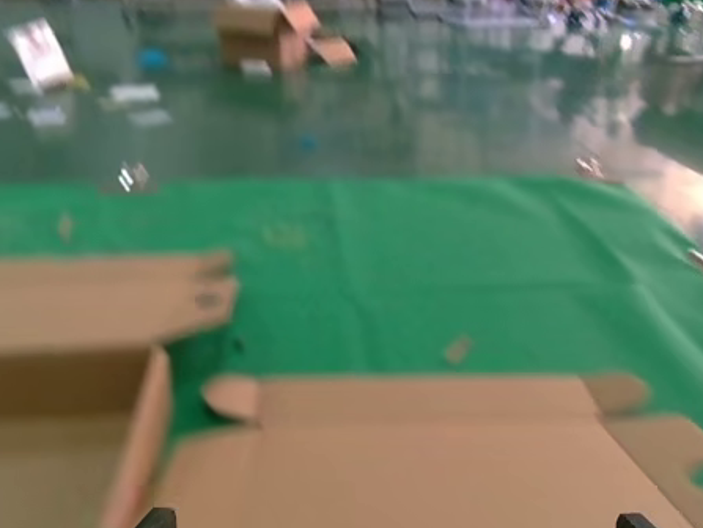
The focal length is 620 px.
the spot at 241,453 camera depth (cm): 37.2
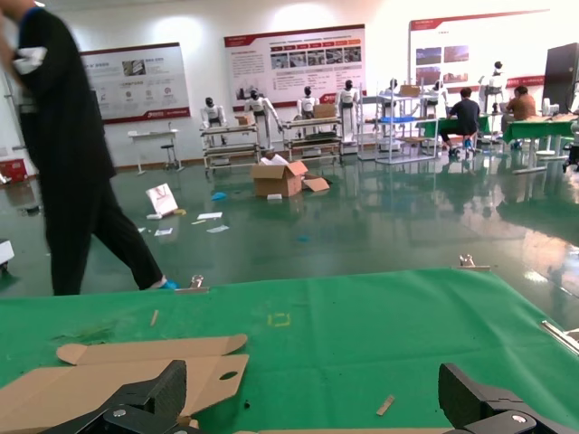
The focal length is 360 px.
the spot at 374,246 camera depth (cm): 278.0
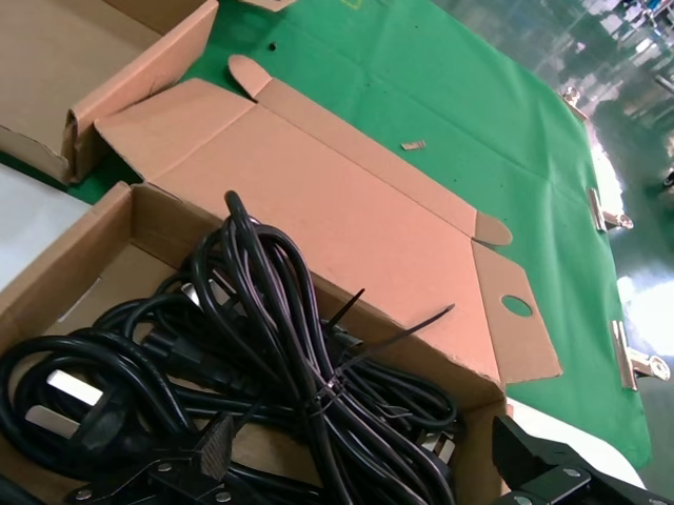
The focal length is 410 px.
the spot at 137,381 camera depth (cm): 17.9
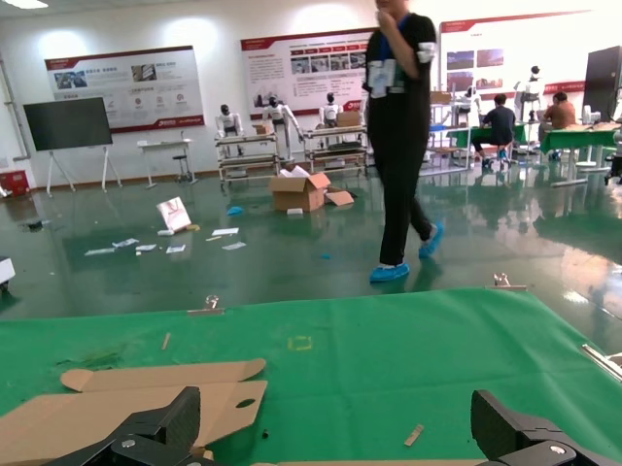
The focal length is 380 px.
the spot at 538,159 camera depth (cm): 613.9
